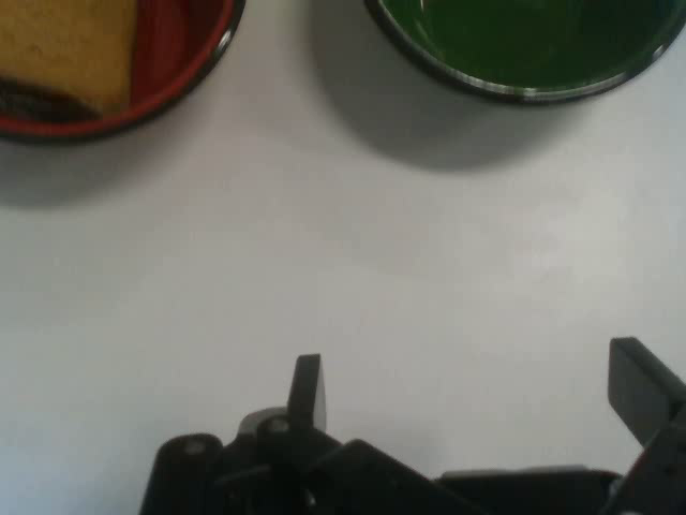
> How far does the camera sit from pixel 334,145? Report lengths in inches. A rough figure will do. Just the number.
12
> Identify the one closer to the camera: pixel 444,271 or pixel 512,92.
pixel 512,92
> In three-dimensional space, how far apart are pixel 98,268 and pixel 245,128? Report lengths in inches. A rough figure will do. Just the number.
4
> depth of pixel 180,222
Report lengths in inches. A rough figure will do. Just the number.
12
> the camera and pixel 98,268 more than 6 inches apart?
yep
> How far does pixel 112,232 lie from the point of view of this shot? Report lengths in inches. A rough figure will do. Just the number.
12
